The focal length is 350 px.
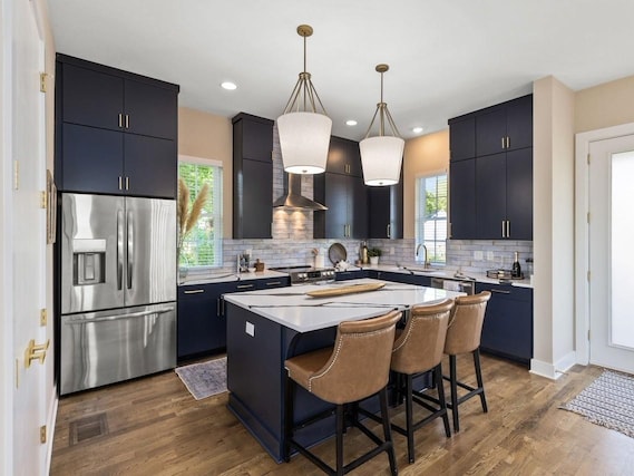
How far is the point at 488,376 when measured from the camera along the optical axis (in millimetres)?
3397

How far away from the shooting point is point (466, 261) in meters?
4.80

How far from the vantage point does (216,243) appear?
4665 millimetres

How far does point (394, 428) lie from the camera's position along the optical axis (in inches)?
89.0

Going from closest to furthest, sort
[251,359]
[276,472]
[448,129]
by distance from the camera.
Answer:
1. [276,472]
2. [251,359]
3. [448,129]

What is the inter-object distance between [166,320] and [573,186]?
179 inches

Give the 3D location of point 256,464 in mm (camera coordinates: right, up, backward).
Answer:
(-367, -1394, -2163)

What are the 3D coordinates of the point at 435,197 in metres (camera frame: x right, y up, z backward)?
(1.82, 0.62, -5.26)

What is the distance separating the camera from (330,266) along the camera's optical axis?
5429 millimetres

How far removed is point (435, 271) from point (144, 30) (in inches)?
163

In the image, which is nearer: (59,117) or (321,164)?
(321,164)

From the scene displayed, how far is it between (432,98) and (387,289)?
234 centimetres

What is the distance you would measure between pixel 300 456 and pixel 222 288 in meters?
2.21

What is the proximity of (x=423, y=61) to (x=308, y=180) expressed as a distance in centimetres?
266

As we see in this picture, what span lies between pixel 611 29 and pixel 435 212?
9.69ft

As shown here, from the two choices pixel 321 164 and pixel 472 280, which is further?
pixel 472 280

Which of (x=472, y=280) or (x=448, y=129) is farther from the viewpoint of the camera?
(x=448, y=129)

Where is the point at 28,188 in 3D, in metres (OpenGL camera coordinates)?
(-1.28, 0.22, -1.60)

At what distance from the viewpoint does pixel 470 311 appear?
2.50 m

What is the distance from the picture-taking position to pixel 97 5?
98.0 inches

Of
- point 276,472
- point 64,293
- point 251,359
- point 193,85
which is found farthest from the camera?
point 193,85

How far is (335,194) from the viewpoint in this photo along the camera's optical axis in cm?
546

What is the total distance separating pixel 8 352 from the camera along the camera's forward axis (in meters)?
1.01
